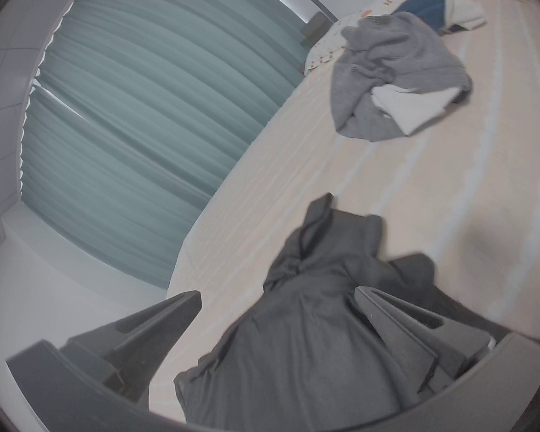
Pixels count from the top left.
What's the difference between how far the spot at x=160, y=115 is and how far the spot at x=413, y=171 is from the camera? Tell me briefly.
Looks like 892 mm.
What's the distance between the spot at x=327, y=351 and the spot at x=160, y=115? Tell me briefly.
Best guess: 1562 mm.
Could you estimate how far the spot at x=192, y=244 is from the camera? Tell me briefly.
Somewhere near 914 mm.
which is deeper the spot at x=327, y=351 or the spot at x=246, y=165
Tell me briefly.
It's the spot at x=246, y=165.
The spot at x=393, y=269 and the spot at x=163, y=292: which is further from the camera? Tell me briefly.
That's the spot at x=163, y=292.
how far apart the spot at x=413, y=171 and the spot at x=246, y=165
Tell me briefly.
Roughly 713 mm in a straight line.
